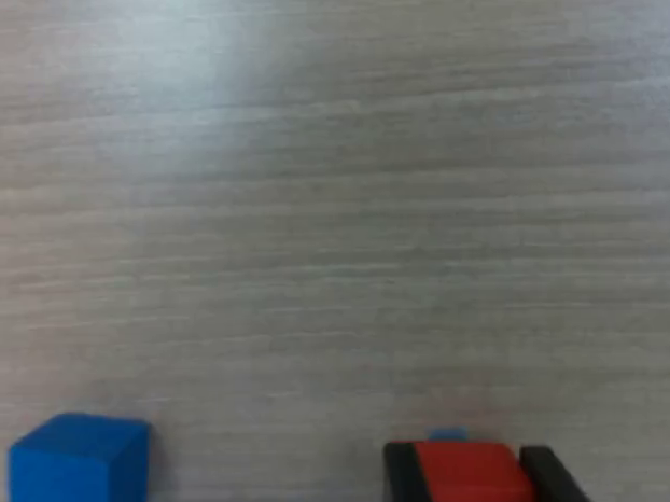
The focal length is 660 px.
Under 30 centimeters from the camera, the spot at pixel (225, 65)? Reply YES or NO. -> YES
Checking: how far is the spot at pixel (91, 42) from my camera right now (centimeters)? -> About 16.9 centimeters
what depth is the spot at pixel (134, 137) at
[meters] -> About 0.171 meters
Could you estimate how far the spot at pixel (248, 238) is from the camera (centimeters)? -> About 17.2 centimeters
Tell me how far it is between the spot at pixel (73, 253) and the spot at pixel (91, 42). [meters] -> About 0.055 meters
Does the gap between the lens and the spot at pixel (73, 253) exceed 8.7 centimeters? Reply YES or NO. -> YES
